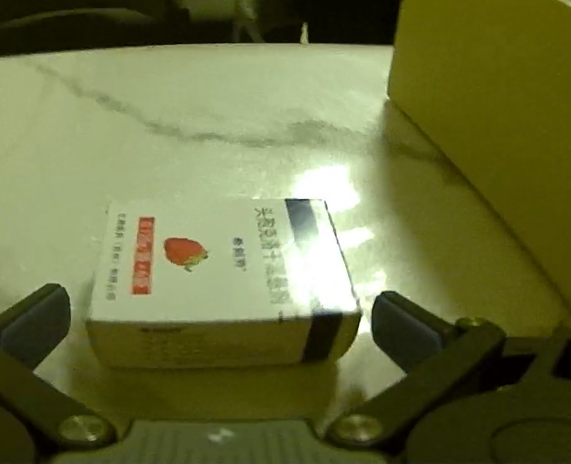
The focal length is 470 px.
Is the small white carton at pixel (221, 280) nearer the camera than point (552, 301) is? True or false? true
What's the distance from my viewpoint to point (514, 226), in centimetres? approx. 21.5 cm
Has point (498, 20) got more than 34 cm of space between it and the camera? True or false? false
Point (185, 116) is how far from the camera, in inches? approx. 10.4 in
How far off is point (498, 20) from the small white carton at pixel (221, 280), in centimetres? approx. 17.1 cm
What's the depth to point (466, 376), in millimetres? approx. 80 mm
